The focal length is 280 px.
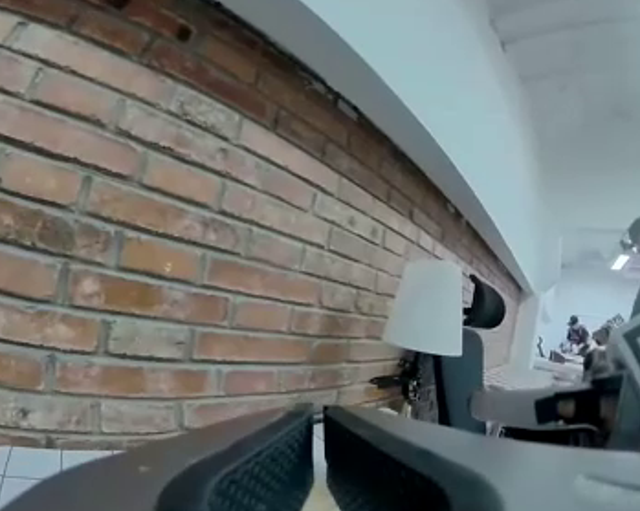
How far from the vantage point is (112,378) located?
30.1 centimetres

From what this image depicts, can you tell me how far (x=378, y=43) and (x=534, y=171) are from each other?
2361 millimetres

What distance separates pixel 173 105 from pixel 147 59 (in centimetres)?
8.3

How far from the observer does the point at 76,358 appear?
271mm

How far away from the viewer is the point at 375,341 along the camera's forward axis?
0.696m

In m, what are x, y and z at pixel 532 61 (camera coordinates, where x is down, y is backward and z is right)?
(-1.546, -1.631, 1.665)

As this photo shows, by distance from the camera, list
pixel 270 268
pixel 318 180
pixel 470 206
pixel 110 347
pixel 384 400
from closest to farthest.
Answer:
pixel 110 347 < pixel 270 268 < pixel 318 180 < pixel 384 400 < pixel 470 206

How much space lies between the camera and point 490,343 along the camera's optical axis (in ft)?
5.221

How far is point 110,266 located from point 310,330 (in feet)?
1.225

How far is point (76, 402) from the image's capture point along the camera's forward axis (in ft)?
0.866

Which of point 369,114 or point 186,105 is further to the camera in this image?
point 369,114

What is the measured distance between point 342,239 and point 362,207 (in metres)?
0.103

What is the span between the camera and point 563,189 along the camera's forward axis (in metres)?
2.470

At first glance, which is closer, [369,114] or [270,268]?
[270,268]

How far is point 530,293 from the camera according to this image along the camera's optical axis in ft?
7.170

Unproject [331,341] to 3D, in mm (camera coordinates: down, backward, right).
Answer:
(188, -583, 24)

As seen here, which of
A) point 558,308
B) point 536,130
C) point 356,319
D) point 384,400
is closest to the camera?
point 356,319

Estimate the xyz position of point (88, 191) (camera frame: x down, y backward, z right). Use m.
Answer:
(-0.085, -0.286, -0.291)

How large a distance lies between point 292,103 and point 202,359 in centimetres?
48.9

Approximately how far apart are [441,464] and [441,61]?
2.937 ft

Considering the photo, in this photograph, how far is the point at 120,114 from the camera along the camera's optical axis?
0.305m

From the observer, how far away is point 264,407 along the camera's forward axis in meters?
0.469

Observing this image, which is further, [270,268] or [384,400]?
[384,400]
